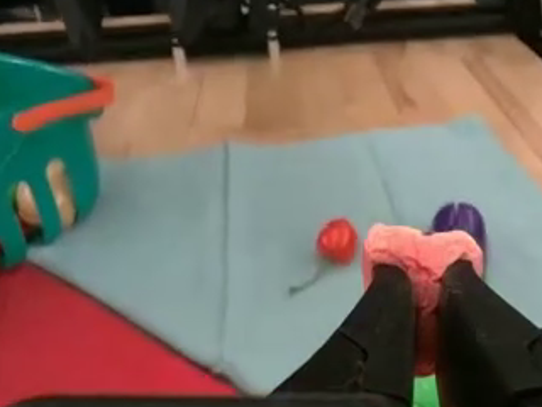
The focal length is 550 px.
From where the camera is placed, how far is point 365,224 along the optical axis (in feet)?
1.171

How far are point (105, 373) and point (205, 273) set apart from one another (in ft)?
0.259

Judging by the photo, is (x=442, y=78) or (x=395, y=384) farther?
(x=442, y=78)

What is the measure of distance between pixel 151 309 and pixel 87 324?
0.108 feet

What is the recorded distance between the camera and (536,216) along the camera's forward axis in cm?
34.2

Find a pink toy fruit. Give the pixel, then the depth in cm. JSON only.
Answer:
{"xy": [422, 255], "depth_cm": 10.4}

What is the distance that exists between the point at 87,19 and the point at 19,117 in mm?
66

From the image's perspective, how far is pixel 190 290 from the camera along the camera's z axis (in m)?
0.324

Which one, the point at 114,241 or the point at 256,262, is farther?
the point at 114,241

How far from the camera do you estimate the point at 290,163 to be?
0.430m

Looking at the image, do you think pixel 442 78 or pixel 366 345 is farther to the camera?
pixel 442 78

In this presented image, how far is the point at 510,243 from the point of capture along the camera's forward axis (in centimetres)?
32.2

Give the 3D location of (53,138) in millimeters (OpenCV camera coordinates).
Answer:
(-123, -38, 343)

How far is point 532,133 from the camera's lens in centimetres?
43.7

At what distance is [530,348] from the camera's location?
0.066 meters

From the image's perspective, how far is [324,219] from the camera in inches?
14.39

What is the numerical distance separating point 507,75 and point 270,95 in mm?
246

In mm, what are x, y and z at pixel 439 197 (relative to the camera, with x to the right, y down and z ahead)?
(118, -4, 370)
